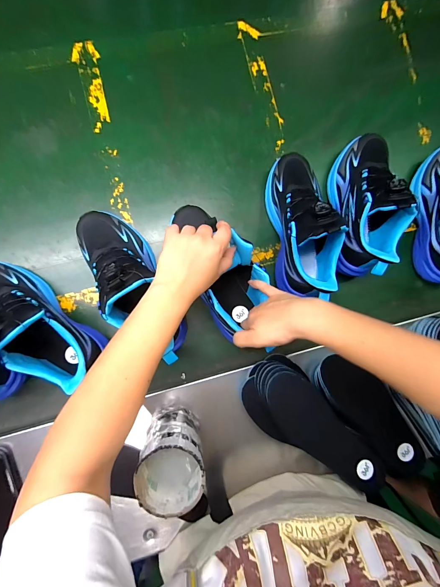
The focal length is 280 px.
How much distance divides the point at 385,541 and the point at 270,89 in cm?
62.9

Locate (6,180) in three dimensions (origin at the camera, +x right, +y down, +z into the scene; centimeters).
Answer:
(-35.6, -18.8, 45.4)

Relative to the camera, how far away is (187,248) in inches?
12.13

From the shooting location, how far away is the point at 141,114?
0.479 m

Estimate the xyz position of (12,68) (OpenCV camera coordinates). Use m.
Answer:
(-0.349, -0.378, 0.456)

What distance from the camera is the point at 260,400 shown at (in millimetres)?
428

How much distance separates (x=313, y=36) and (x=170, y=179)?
398mm

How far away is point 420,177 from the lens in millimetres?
515

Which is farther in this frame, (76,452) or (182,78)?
(182,78)

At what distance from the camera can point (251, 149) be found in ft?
1.645

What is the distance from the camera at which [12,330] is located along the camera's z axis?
0.993 ft

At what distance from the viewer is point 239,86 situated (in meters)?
0.501

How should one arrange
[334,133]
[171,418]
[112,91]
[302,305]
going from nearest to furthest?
[302,305], [171,418], [112,91], [334,133]

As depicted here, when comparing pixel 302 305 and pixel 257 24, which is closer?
pixel 302 305

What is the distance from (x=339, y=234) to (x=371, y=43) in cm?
44.9

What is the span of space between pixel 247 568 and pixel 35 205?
53.7cm

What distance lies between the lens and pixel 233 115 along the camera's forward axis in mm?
495

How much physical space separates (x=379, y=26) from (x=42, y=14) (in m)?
0.636

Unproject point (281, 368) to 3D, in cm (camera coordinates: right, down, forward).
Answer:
(9.2, 11.2, 42.4)

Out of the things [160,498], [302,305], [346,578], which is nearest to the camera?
[346,578]

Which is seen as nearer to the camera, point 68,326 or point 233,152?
point 68,326

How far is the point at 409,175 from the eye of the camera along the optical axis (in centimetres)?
54.3

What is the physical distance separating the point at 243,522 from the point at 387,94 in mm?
738
